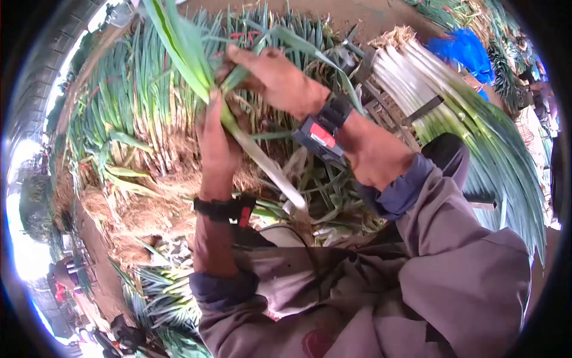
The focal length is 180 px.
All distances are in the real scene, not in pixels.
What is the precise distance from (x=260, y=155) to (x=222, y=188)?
0.096m

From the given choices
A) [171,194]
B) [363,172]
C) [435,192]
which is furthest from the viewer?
[171,194]

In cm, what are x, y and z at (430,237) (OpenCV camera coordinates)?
(19.0, 7.8, 17.5)

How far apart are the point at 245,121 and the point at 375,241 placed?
51.6cm

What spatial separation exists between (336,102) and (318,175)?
477 mm

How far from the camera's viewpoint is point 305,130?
0.214 meters

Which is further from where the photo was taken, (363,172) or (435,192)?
(363,172)

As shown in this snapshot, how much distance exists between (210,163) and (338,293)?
0.373 meters

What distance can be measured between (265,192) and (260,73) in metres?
0.558

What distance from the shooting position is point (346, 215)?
0.663 meters

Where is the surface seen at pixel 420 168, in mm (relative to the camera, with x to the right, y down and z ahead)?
(194, -14, 212)

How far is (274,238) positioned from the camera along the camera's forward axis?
21.00 inches

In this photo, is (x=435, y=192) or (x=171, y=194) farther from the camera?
(x=171, y=194)

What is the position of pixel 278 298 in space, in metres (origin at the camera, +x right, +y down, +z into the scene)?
(-0.016, 0.271, 0.350)

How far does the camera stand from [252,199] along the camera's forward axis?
1.040ft

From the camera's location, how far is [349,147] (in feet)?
0.824

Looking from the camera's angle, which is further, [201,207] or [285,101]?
[201,207]

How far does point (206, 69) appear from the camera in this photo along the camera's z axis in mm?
232

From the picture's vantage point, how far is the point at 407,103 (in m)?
0.505

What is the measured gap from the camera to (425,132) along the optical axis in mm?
501

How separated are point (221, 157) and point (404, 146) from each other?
0.282 meters

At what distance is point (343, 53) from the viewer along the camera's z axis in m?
0.783

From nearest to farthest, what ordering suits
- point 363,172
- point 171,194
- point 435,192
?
1. point 435,192
2. point 363,172
3. point 171,194
